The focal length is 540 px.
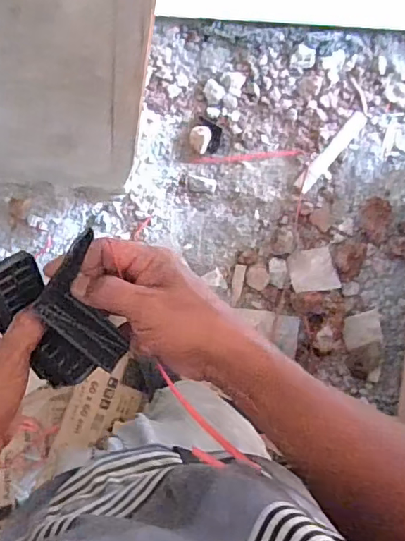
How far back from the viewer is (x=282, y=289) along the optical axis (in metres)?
1.372

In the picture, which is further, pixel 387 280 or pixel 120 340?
pixel 387 280

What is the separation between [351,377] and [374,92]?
29.68 inches

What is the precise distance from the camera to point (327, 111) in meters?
1.437

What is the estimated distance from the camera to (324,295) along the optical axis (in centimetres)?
134.4

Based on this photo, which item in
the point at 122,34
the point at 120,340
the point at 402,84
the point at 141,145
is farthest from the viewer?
the point at 402,84

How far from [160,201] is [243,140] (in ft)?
0.891

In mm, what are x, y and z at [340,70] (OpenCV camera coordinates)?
(356, -518, 1471)

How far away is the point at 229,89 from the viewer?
1.410 m

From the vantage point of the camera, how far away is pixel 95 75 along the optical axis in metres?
0.782

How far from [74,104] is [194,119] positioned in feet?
1.914

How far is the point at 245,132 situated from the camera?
141.3cm

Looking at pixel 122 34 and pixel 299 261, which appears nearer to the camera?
pixel 122 34

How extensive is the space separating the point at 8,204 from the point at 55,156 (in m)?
0.222

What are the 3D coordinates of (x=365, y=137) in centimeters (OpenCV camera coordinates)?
(42.4, -34.4, 147.1)

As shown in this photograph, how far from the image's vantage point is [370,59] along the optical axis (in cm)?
149.1

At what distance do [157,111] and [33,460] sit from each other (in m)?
0.892

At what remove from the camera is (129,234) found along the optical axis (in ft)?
4.292

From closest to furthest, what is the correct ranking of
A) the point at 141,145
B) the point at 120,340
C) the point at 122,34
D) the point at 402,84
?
the point at 120,340, the point at 122,34, the point at 141,145, the point at 402,84

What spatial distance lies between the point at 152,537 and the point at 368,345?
1.158m

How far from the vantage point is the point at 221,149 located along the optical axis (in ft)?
4.569

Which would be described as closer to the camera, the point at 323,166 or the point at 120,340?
the point at 120,340

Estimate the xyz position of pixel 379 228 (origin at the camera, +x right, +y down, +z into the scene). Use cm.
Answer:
(44.9, -10.5, 142.2)
